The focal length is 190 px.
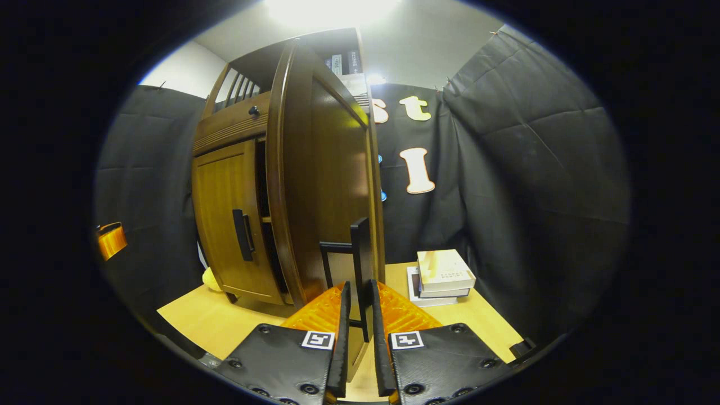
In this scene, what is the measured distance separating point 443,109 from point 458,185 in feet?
2.12

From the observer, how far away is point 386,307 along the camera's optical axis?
0.313 feet

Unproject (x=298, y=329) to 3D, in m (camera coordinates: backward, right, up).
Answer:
(-0.063, -0.029, -0.066)

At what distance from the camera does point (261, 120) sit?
0.34 meters

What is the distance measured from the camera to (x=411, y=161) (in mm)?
1060

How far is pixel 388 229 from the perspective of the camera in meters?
1.09

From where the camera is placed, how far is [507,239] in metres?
0.61

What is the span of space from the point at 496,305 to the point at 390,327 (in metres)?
0.98

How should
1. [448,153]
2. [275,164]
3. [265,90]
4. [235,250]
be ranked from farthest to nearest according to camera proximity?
[448,153] → [265,90] → [235,250] → [275,164]

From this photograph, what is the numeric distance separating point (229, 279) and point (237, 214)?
0.29 meters

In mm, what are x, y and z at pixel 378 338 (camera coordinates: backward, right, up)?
(-63, 8, -70)

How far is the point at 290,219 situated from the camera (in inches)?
4.85

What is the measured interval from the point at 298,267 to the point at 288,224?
39mm

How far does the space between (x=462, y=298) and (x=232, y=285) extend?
2.520 feet

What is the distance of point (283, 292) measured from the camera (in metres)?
0.42

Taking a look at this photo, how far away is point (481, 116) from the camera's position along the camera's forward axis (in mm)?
665

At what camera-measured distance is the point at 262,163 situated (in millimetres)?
377

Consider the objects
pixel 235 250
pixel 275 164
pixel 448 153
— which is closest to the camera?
pixel 275 164

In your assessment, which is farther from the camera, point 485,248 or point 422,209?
point 422,209

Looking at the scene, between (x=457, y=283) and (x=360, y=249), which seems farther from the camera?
(x=457, y=283)

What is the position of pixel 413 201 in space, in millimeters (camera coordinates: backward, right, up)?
(-1069, 317, 38)

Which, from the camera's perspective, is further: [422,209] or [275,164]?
[422,209]

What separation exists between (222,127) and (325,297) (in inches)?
21.32
